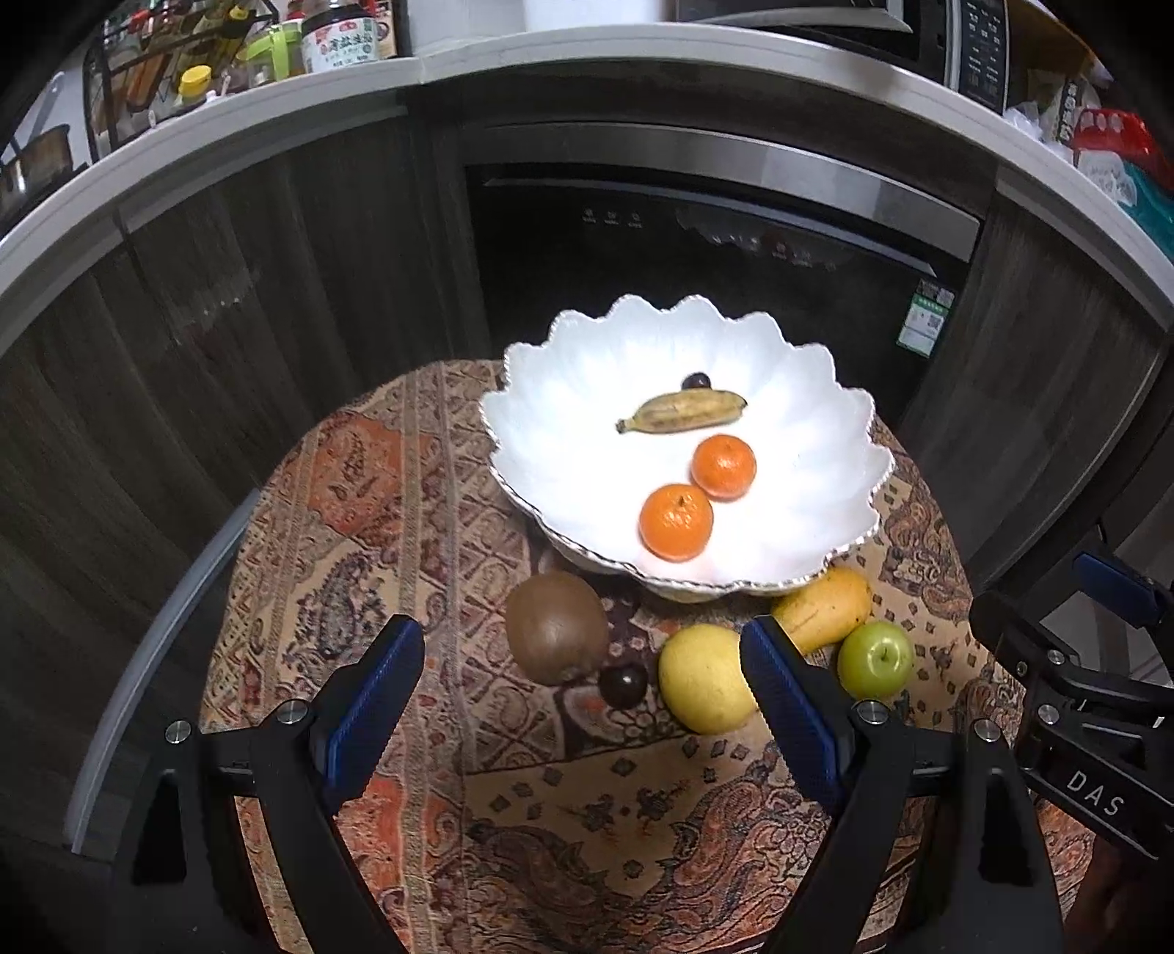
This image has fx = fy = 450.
**Question:** Is pulling the small dark fruit at (695, 380) to the right in the photo a way to move it away from the green apple?
**Answer:** No.

**Question:** If someone wrongly assumed the small dark fruit at (695, 380) and the yellow lemon were equally far from the camera, would they overestimate or underestimate how big the yellow lemon is compared with the small dark fruit at (695, 380)?
**Answer:** Overestimate.

**Question:** Suppose the yellow lemon and the small dark fruit at (695, 380) were shifted, keeping their distances from the camera, so it looked straight through both. Which would be in front, the small dark fruit at (695, 380) or the yellow lemon?
**Answer:** The yellow lemon.

**Question:** Which of the green apple or the small dark fruit at (695, 380) would a right-to-left scan of the image pass over first?
**Answer:** The green apple.

**Question:** Is the mango closer to the right or left edge of the photo?
**Answer:** Right.

**Question:** If the mango drifted to the right in the image, would it gain clearance from the dark plum?
**Answer:** Yes.

